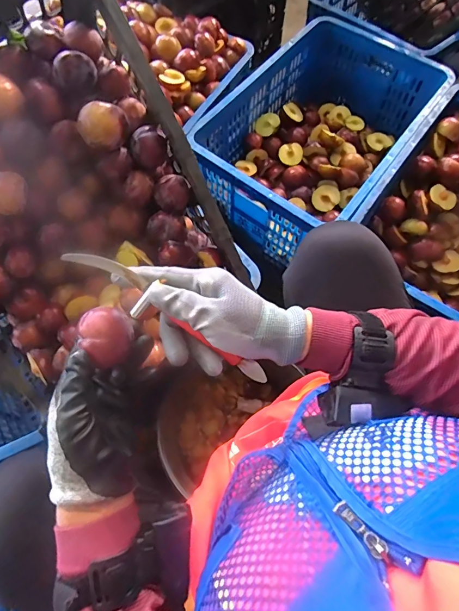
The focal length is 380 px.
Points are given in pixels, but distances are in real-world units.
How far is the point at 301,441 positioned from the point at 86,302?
1.239 feet

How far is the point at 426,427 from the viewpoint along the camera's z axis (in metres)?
0.28

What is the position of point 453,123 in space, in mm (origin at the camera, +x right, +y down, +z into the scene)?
(466, -381, 776)

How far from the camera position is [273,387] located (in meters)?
0.74

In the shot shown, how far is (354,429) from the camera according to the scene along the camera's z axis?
31.0 centimetres

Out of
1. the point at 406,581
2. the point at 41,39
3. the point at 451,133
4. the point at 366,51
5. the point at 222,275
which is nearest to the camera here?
the point at 406,581

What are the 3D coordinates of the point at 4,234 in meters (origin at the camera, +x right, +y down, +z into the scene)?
(-0.293, -0.094, 0.485)

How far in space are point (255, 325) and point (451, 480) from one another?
162mm

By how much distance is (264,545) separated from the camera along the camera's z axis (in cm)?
26.6

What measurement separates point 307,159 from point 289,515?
86.7cm

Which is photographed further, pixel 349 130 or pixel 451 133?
pixel 349 130

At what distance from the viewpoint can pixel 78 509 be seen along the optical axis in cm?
30.9

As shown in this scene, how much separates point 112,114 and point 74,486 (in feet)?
1.35

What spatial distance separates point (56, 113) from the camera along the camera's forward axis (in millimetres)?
494

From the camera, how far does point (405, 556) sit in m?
0.20

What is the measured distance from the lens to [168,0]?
2.828 feet

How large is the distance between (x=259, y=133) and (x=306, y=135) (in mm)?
115

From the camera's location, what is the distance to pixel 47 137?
0.47m

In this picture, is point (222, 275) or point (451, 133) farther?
point (451, 133)

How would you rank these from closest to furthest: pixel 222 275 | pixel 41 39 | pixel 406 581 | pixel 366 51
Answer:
1. pixel 406 581
2. pixel 222 275
3. pixel 41 39
4. pixel 366 51

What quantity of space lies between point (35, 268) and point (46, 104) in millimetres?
220

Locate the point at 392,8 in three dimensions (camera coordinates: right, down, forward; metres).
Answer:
(0.429, -0.783, 0.964)

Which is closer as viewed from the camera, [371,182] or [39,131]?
[39,131]
